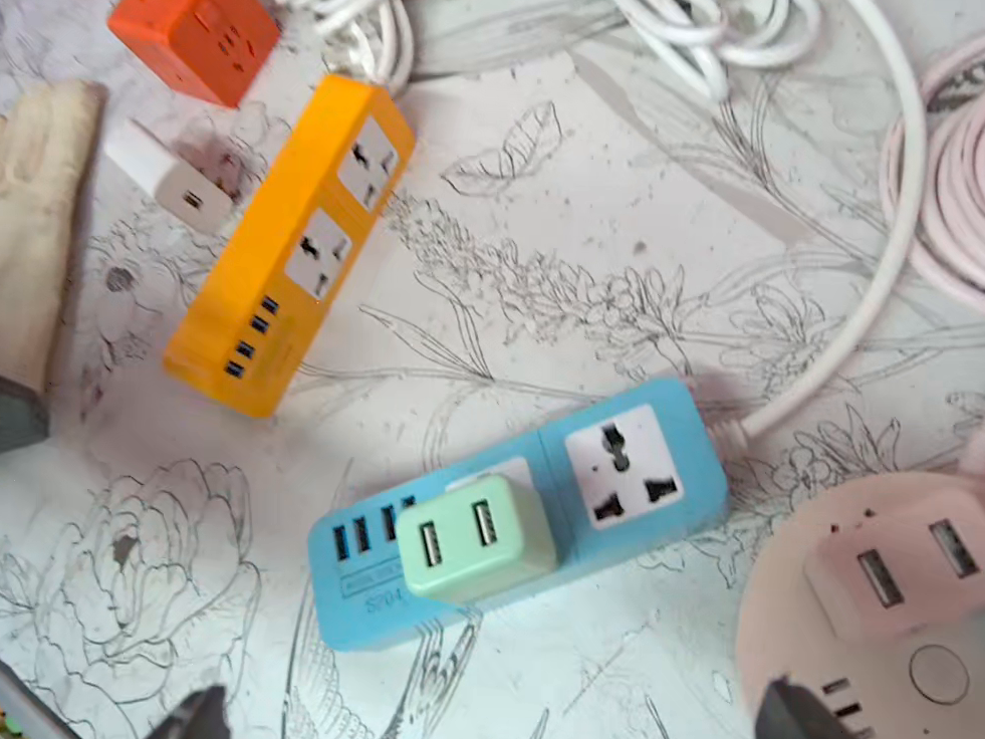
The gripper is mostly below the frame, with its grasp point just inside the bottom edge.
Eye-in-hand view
The lateral shift required before the jaws line up with the white plug at (x=164, y=174) is 0.178 meters left.
Of the blue socket strip and the green plug at (x=472, y=538), the fingertips are closer to the green plug.
